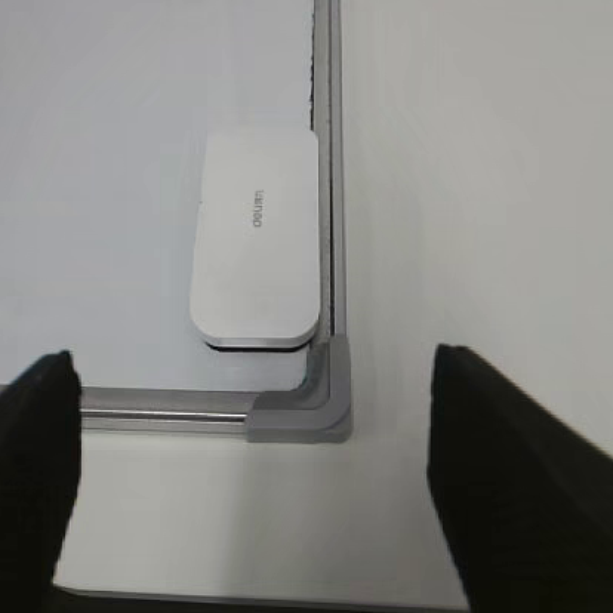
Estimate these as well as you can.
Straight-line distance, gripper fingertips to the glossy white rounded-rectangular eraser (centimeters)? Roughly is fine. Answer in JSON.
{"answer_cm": 27}
